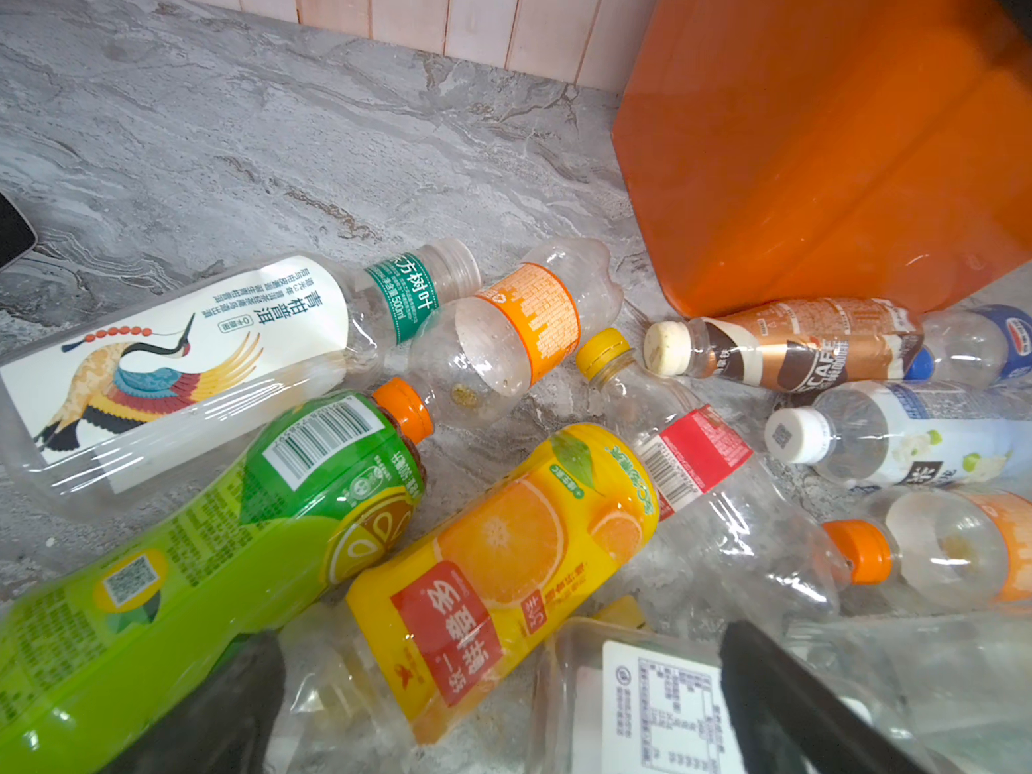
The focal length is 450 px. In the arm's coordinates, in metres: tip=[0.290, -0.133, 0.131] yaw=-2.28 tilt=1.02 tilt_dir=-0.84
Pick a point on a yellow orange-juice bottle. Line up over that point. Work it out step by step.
Yellow orange-juice bottle: pixel (398, 658)
Spot straight below the gripper: (459, 666)
Error right in the picture ~ -0.019 m
Error up in the picture ~ 0.002 m
Picture right, in the arm's axes = (cos(yaw), sin(yaw)) = (cos(-2.28), sin(-2.28)) = (-0.651, -0.759)
Picture up, in the arm's axes = (-sin(yaw), cos(yaw)) = (0.759, -0.651)
Move = error right * picture right + error up * picture up = -0.019 * (-0.651, -0.759) + 0.002 * (0.759, -0.651) = (0.014, 0.013) m
Goal = tip + move = (0.290, -0.133) + (0.014, 0.013) = (0.304, -0.120) m
Length of the move = sqrt(0.014**2 + 0.013**2) = 0.019 m
Lined up before the move (within 0.02 m)? 0.019 < 0.02, so yes
